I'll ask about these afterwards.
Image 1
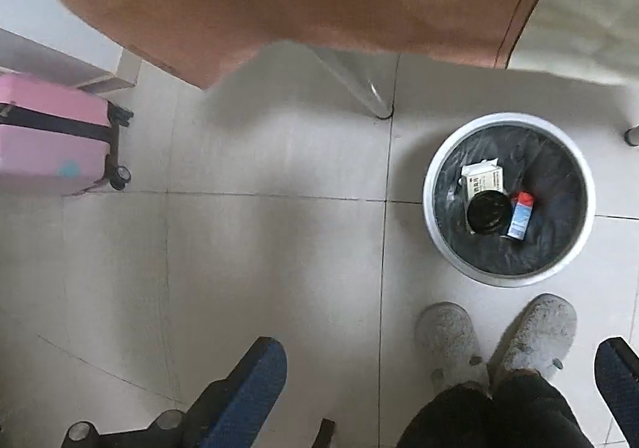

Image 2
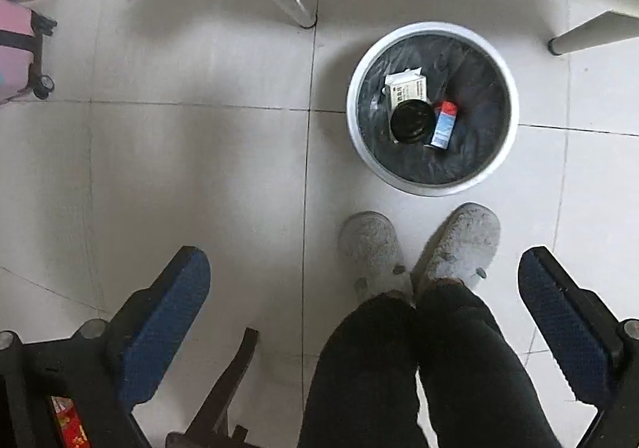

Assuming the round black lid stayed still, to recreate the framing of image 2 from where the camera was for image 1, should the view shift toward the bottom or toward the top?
Toward the bottom
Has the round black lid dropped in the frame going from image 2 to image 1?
Yes
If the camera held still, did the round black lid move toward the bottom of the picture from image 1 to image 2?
No
